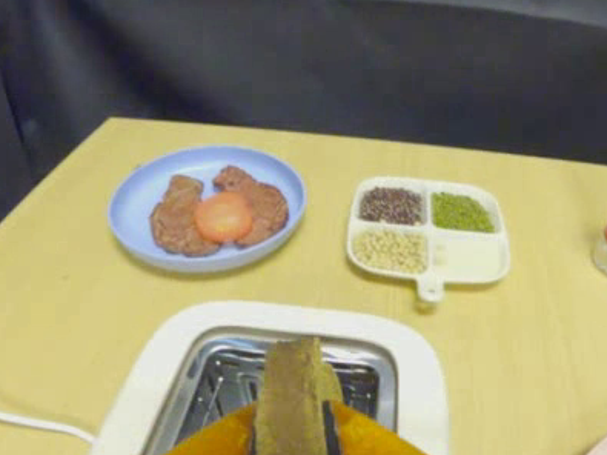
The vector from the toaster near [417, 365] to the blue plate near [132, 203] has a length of 406 mm.
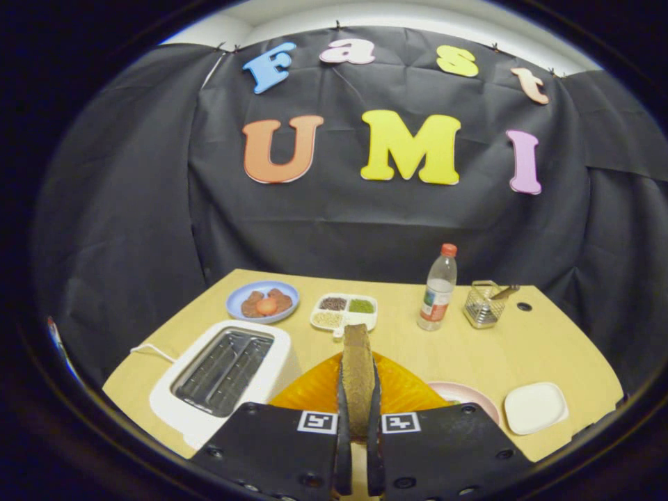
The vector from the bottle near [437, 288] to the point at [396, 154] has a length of 550 mm.
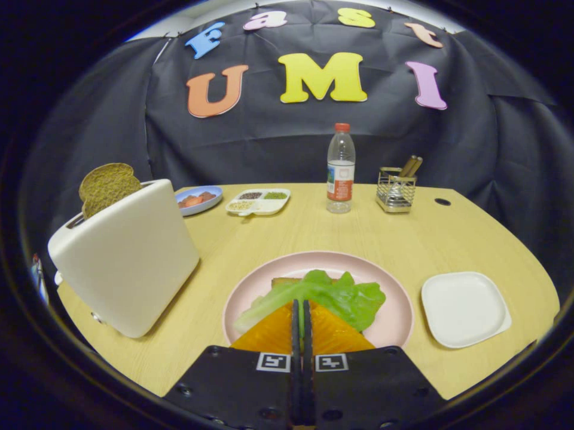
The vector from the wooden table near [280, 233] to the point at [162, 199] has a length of 239 mm.
